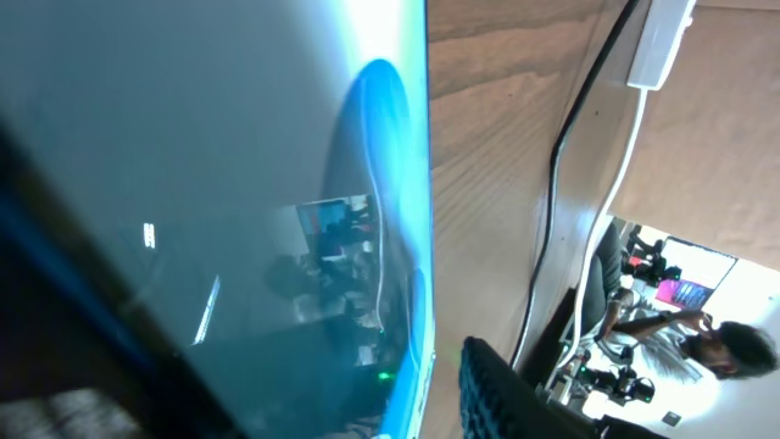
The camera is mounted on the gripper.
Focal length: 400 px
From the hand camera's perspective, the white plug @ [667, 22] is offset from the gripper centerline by eight centimetres up.
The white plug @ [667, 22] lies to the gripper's right.
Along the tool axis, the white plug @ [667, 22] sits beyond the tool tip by twenty-six centimetres.
